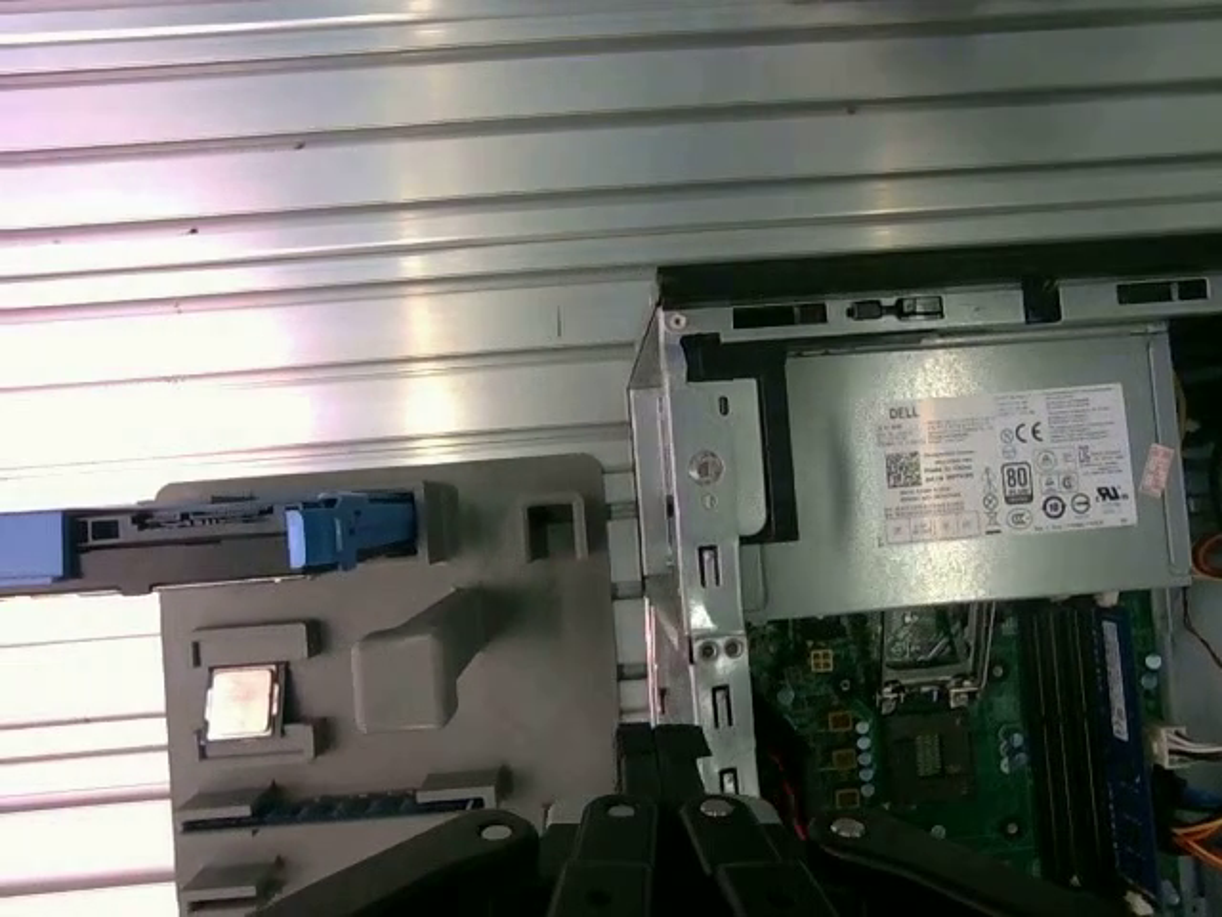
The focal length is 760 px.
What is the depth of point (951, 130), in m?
0.394
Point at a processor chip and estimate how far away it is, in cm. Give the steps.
Location: (243, 692)
Opposite edges: (207, 703), (279, 703)
Apparent span = 279 − 207 = 72 px
Actual span ≈ 3.4 cm
Depth = focal length × actual span / apparent span = 760 × 3.4 / 72 = 35.9 cm
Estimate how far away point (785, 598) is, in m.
0.219
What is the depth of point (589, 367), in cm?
38.2
